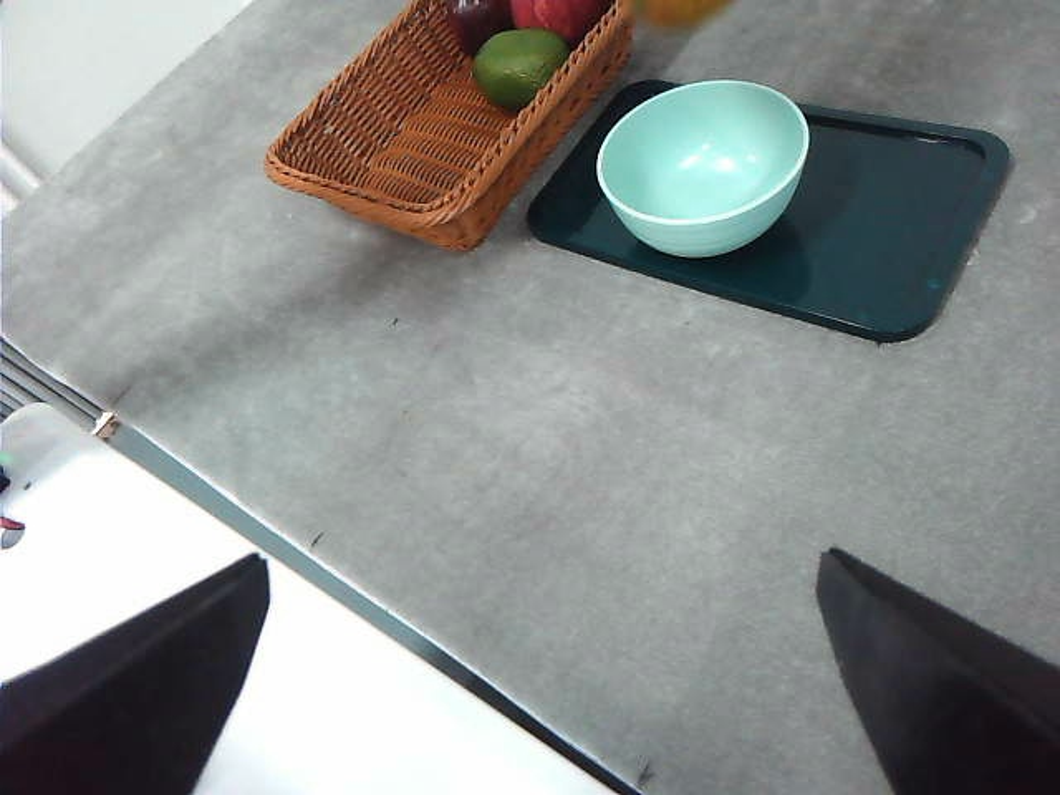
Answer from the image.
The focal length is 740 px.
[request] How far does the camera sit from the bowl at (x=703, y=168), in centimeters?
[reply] 48 cm.
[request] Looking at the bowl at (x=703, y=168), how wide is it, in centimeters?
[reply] 12 cm.
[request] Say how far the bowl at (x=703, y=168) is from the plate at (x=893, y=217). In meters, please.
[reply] 0.12 m.
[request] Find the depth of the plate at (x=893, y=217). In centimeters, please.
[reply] 44 cm.
